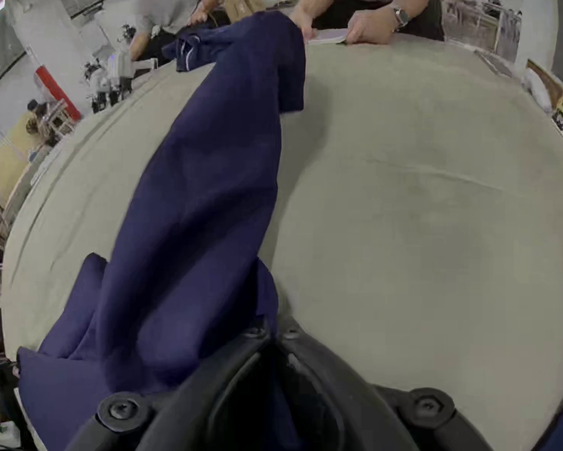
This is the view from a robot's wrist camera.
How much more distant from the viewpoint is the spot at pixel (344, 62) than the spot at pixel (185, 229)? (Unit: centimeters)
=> 18.4
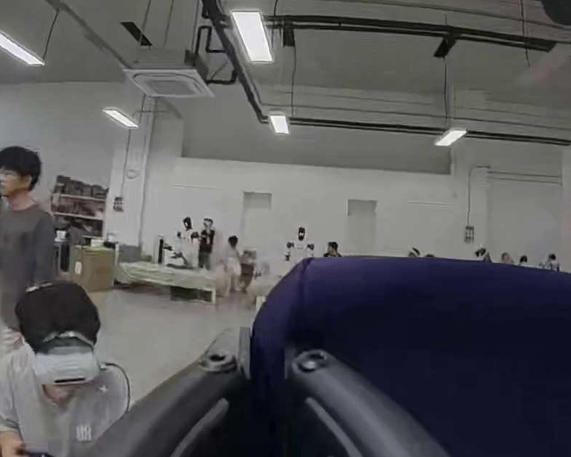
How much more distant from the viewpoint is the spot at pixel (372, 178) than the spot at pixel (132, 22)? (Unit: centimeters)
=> 174.0
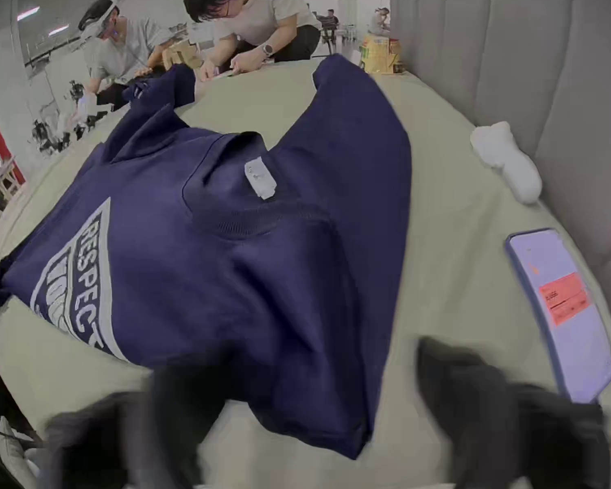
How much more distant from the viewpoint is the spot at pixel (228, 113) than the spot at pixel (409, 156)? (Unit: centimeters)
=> 14.3
